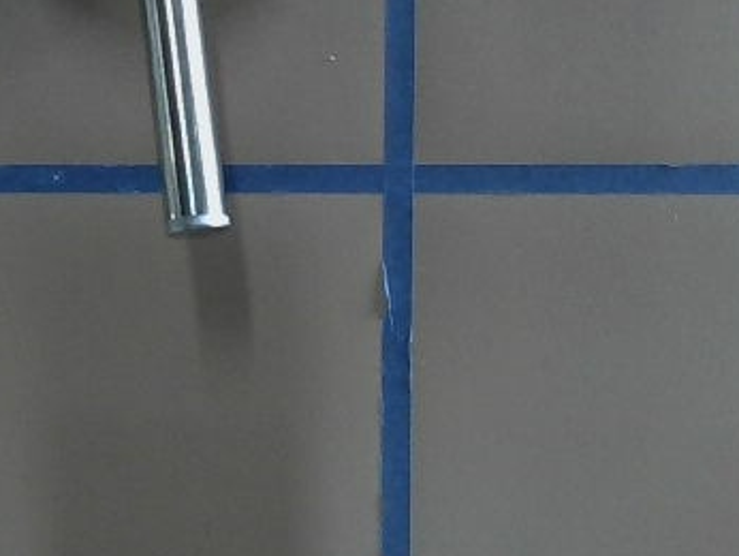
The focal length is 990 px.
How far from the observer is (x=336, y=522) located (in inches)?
13.43

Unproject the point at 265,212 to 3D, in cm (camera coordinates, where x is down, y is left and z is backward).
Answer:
(-2.2, 3.6, -33.6)

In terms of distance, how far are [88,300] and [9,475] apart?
67 mm

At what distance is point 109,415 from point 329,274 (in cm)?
9.1

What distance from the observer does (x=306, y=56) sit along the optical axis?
0.333 m

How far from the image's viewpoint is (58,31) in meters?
0.334

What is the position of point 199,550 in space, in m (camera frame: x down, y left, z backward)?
(0.093, 0.058, -0.342)

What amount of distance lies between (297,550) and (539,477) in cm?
8.5

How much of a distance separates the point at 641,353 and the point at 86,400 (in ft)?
0.618

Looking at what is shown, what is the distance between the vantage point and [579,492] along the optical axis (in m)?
0.339

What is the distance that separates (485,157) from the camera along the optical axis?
0.334 meters

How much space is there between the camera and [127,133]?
0.336 m

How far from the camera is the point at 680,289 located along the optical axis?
0.336 meters

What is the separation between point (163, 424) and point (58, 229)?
77 millimetres

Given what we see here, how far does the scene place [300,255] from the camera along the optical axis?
1.105 feet

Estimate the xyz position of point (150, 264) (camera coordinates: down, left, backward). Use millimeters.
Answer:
(-5, 76, -338)

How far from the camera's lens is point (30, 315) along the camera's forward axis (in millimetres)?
339

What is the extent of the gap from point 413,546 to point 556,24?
181 millimetres
